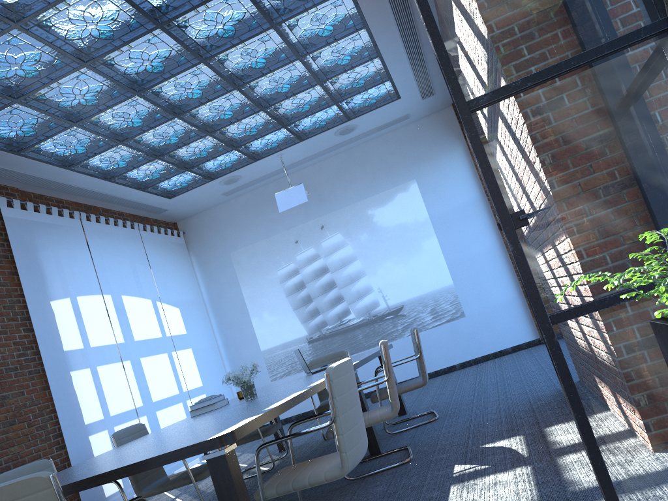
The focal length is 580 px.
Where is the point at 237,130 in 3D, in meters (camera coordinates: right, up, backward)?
(-1.25, 1.85, -7.48)

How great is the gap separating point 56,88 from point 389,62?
12.2 feet

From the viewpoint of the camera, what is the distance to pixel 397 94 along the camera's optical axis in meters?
8.06

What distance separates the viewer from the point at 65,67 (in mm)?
4996

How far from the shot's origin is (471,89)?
2.15 meters

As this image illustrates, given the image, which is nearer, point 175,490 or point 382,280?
point 175,490

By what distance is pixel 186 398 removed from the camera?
862 cm

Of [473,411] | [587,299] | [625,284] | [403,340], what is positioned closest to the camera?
[625,284]

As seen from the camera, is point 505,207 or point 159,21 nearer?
point 505,207

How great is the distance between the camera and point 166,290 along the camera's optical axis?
9.17 meters

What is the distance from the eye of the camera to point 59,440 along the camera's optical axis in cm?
619

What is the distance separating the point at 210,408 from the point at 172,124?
3.37 meters

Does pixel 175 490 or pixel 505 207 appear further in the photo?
pixel 175 490

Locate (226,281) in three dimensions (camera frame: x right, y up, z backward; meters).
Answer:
(-1.89, -0.14, -10.18)

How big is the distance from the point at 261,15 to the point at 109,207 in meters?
4.51

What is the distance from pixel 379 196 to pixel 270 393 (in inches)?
215

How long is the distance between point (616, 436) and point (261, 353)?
8328mm

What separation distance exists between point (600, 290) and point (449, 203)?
7.36 metres

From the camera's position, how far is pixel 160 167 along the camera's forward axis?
307 inches

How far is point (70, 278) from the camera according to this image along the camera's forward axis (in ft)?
23.4

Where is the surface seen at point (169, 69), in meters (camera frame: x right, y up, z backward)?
(-1.58, 1.96, -5.56)

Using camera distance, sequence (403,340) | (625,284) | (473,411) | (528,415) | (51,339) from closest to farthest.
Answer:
1. (625,284)
2. (528,415)
3. (473,411)
4. (51,339)
5. (403,340)

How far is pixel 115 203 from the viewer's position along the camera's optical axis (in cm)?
849
